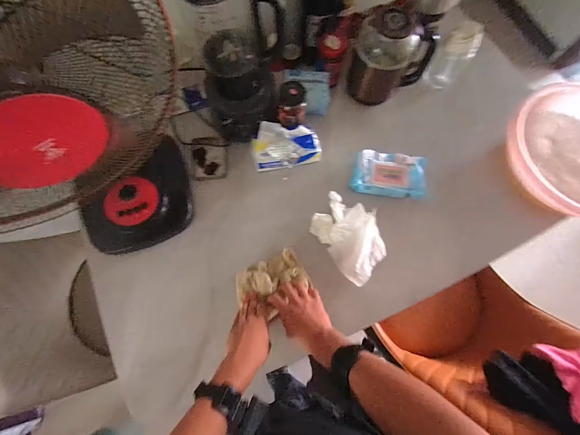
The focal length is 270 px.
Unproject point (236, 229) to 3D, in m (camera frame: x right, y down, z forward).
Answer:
(-0.126, 0.028, 0.650)

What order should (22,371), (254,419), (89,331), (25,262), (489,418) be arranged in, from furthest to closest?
(89,331)
(25,262)
(22,371)
(489,418)
(254,419)

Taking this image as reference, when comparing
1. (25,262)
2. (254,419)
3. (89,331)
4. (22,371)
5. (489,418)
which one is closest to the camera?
(254,419)

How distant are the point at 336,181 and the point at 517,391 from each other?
1.925 feet

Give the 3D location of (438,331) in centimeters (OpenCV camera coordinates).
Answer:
(50.7, 38.7, 93.3)

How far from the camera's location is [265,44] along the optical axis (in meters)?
0.544

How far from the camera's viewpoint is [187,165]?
0.693 metres

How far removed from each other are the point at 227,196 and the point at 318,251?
262 mm

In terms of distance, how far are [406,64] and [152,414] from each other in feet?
3.138

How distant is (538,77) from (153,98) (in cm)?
247.9

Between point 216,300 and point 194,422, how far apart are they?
26.9cm

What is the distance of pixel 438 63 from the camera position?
76.3cm

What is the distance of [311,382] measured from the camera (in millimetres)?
414

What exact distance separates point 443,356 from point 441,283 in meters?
0.421

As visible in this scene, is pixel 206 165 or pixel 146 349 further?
pixel 206 165

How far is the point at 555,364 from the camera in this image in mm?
564

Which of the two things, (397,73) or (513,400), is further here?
(397,73)

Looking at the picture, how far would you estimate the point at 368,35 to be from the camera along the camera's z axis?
636 mm

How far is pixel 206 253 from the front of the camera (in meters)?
0.644

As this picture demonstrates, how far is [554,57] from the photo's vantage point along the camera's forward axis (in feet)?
5.644

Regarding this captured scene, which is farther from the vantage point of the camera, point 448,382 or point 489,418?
point 448,382

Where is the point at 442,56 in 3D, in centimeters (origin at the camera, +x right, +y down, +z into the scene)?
(42.2, -44.5, 75.7)

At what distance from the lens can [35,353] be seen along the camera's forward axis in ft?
2.258
